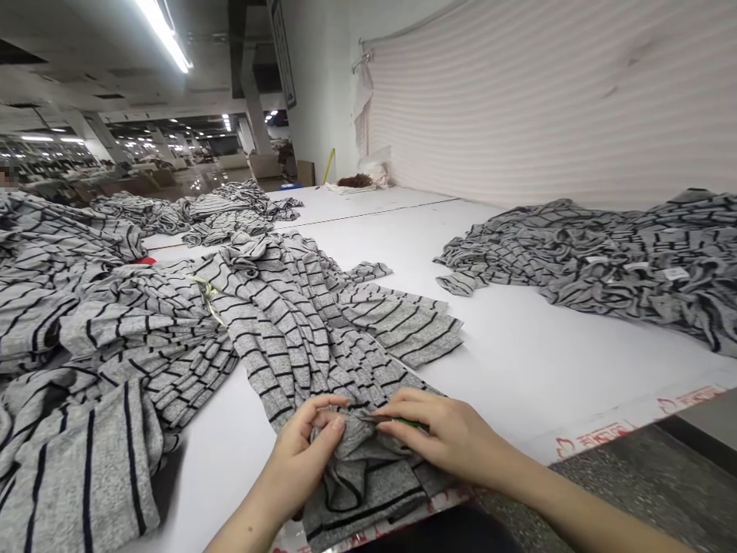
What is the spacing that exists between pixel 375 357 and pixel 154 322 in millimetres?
386

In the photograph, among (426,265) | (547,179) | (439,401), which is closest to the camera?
(439,401)

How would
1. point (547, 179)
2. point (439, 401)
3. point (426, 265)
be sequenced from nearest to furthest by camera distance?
point (439, 401) → point (426, 265) → point (547, 179)

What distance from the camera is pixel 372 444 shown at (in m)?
0.282

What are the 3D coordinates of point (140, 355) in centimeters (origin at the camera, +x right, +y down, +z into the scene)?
(-36.9, 17.1, 32.2)

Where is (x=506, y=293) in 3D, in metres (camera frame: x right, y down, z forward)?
(0.341, 0.058, 0.694)

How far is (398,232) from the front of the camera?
107.9 cm

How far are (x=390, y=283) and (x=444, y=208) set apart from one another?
967 mm

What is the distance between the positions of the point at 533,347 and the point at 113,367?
73.2 cm

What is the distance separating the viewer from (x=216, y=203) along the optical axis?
115.4cm

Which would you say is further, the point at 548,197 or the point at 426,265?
the point at 548,197

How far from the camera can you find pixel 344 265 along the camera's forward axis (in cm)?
79.4

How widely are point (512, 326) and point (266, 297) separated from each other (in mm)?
516

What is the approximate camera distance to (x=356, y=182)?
184.0 cm

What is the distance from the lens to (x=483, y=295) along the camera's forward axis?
0.679 meters

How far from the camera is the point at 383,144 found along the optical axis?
6.451ft

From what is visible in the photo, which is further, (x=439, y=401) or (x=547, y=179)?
(x=547, y=179)

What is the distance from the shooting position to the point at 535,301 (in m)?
0.674

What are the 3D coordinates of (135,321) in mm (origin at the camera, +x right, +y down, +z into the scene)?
(-377, 98, 321)

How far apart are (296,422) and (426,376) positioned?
0.264 metres

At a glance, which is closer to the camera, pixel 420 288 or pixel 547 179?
pixel 420 288

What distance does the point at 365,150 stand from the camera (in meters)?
2.150

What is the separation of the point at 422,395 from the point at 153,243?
1.398 m
